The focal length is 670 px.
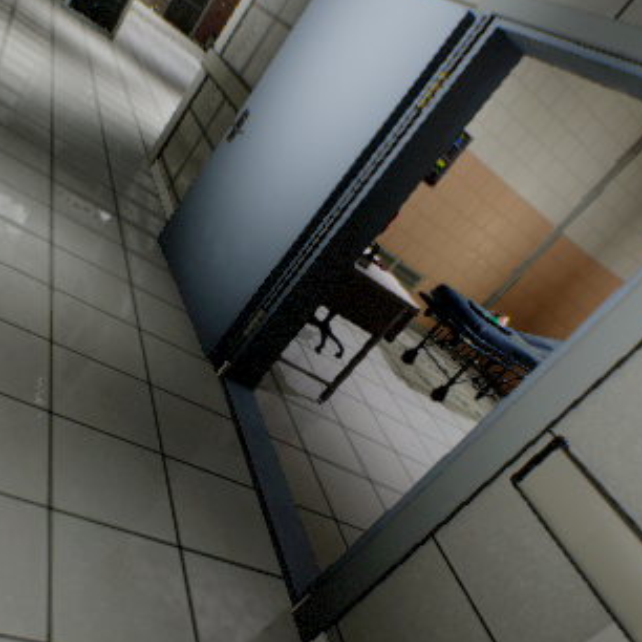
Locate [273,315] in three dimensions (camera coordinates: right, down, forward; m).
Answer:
(-0.26, -0.01, 3.54)

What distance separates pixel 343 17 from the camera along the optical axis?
3969 millimetres

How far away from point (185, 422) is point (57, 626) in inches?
55.1

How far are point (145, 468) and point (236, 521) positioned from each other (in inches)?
17.1

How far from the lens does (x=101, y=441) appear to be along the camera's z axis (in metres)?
2.47

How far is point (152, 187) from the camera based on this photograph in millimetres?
5862

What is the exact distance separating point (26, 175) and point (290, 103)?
66.7 inches

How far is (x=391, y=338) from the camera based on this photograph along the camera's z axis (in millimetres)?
4273

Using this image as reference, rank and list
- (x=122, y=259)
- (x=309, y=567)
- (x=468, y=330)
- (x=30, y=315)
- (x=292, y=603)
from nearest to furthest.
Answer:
(x=292, y=603) → (x=309, y=567) → (x=30, y=315) → (x=122, y=259) → (x=468, y=330)

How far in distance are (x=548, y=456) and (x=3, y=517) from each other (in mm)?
1588

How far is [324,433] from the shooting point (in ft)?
13.1

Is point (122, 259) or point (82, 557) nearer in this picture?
point (82, 557)

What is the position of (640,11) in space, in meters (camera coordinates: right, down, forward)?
(1.04, -1.00, 2.56)

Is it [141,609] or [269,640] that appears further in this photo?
[269,640]

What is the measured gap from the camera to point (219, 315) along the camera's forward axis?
373cm

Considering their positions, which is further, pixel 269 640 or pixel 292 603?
pixel 292 603

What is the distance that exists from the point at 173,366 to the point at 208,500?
960 millimetres

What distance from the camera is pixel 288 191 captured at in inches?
146

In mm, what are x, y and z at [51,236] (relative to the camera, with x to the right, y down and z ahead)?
(-1522, -465, 3689)

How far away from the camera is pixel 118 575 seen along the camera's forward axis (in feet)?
6.44

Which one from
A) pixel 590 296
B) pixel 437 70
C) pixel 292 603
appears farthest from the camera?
pixel 590 296

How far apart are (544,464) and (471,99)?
1.93 meters

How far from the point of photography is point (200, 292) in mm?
3991
